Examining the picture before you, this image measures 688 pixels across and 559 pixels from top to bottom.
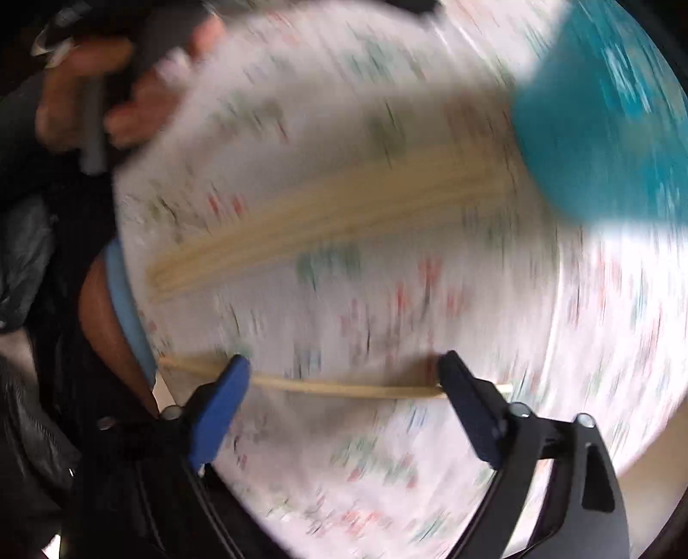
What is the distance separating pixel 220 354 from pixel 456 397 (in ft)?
0.351

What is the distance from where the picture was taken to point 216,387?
0.294 ft

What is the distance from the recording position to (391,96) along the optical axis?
87 millimetres

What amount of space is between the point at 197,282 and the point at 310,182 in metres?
0.069

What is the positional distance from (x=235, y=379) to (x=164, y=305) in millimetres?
58

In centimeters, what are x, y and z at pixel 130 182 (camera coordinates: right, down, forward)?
(-12.8, -6.4, 11.0)

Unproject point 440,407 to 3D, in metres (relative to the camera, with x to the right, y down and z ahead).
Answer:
(0.044, 0.055, 0.108)

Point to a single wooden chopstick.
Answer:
(344, 386)

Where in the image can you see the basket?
(601,129)

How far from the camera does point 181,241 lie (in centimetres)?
11.0

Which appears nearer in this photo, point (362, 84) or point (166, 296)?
point (362, 84)

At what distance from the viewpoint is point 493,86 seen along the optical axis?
0.077m

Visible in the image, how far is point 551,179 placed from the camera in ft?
0.234

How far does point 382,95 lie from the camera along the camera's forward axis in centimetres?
8.8

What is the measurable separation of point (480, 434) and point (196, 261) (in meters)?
0.136

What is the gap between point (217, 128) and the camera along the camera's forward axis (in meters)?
0.100

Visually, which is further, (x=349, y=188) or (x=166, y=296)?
(x=166, y=296)

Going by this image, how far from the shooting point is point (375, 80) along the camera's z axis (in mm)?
87
